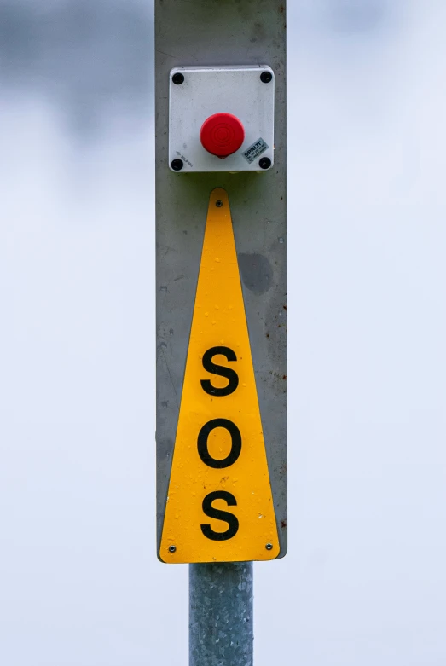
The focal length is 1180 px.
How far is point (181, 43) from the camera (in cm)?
108.8
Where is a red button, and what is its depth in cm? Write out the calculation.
Location: (222, 135)
Endpoints: (201, 142), (242, 126)
Size in pixels = √((242 - 201)² + (142 - 126)²) = 44 px
Real size ≈ 3.9 cm
Depth = focal length · real size / size in pixels = 1180 · 3.9 / 44 = 104.6 cm
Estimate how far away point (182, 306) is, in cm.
109.3
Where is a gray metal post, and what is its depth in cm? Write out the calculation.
Location: (221, 615)
Endpoints: (220, 665), (222, 564)
Size in pixels = √((222 - 220)² + (665 - 564)²) = 101 px
Real size ≈ 9.6 cm
Depth = focal length · real size / size in pixels = 1180 · 9.6 / 101 = 112.2 cm
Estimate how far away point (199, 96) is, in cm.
106.6
